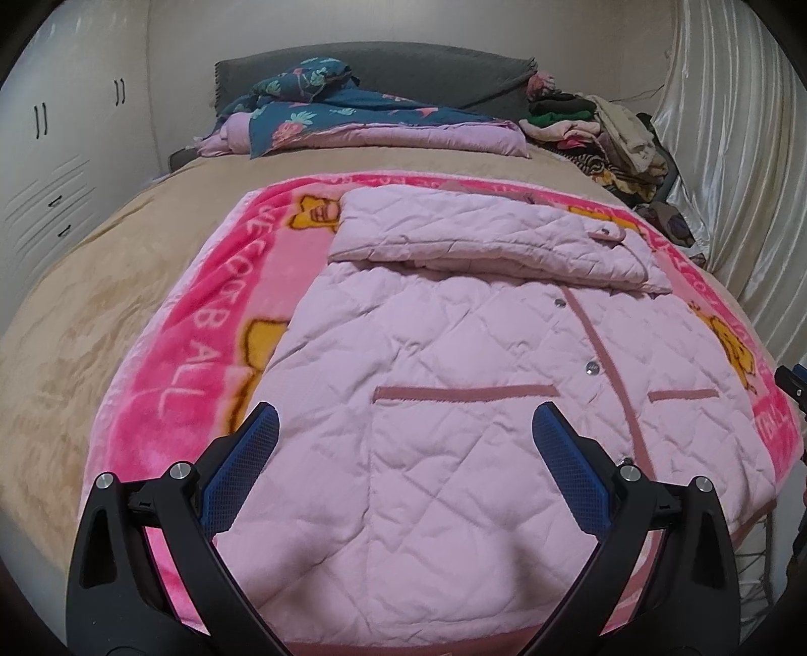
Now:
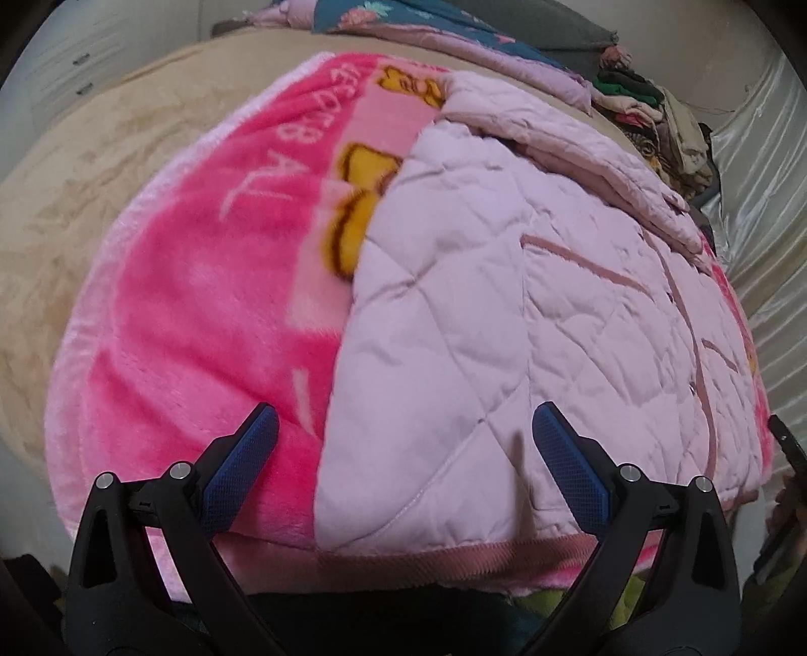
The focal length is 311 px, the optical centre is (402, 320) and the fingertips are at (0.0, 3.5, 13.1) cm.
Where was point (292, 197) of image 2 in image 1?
[204, 391]
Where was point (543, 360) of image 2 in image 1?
[381, 510]
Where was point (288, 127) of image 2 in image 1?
[202, 313]
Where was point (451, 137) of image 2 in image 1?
[327, 289]
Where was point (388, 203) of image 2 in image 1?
[255, 396]
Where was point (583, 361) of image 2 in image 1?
[425, 505]
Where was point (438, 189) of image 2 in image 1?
[298, 366]
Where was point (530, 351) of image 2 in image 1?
[369, 504]
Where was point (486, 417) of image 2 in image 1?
[321, 561]
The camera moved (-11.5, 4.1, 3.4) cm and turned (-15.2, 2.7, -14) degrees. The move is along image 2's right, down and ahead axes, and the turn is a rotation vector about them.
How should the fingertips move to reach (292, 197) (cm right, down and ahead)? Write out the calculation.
Match in image 1: (204, 391)
Lens distortion: too large to triangulate
Depth by eye: about 19.1 cm
Right of the camera: about -7.5 cm
Down from the camera: about -8.5 cm
From the fingertips = (right, down, depth) - fingertips = (-7.5, -8.5, 19.1) - (0.0, 3.5, 13.1) = (-7.5, -12.0, 6.0) cm
Would the fingertips close on that exact spot? no
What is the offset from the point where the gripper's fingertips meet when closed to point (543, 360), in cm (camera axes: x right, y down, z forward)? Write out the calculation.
Match in image 1: (381, 510)
Lens distortion: too large to triangulate
Depth by eye: about 14.6 cm
Right of the camera: about 7.2 cm
Down from the camera: about 2.0 cm
From the fingertips = (right, down, depth) - fingertips = (7.2, 2.0, 14.6) - (0.0, 3.5, 13.1) = (7.2, -1.5, 1.5) cm
Would the fingertips close on that exact spot? no
